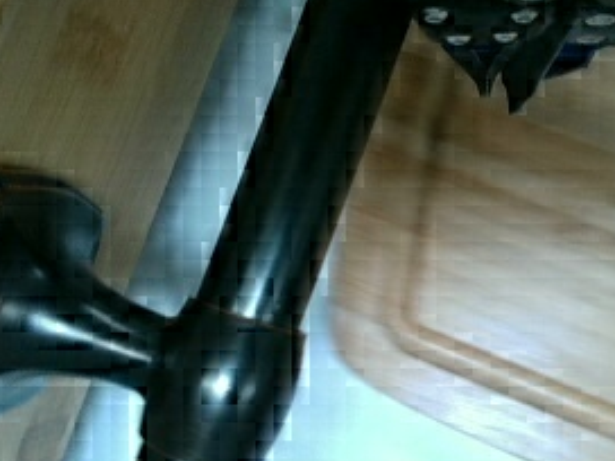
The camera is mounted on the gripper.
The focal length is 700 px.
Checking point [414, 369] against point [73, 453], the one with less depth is point [414, 369].
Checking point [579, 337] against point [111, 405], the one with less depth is point [579, 337].
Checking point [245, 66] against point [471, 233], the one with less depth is point [471, 233].
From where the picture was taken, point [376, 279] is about 21.1 cm away.
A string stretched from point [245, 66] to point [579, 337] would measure 13.8 cm.
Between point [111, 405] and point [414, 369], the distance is 10.4 cm.
